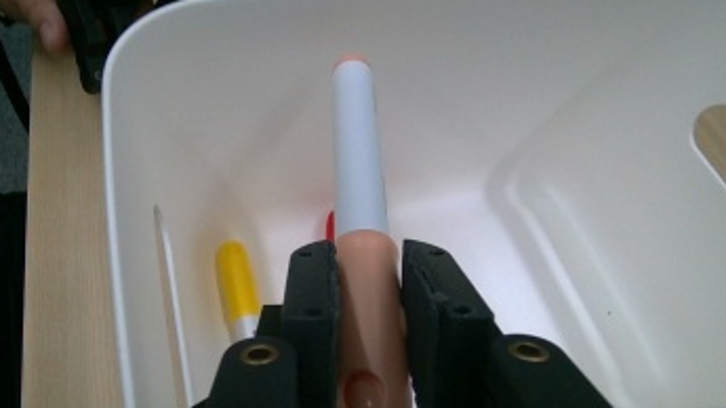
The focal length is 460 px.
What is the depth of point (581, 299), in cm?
27.0
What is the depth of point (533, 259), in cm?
28.0
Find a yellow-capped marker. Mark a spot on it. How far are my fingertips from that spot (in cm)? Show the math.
Where the fingertips would meet: at (365, 272), depth ≈ 11.2 cm
Yellow-capped marker: at (238, 293), depth ≈ 23.8 cm
Ahead = object depth - fingertip depth = 23.8 - 11.2 = 12.6 cm
Right of the fingertips ≈ -5.6 cm
Down from the fingertips ≈ 1.8 cm
Total distance = √(ahead² + right² + down²) = √(12.6² + (-5.6)² + 1.8²) = 13.9 cm
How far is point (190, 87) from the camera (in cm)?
17.0
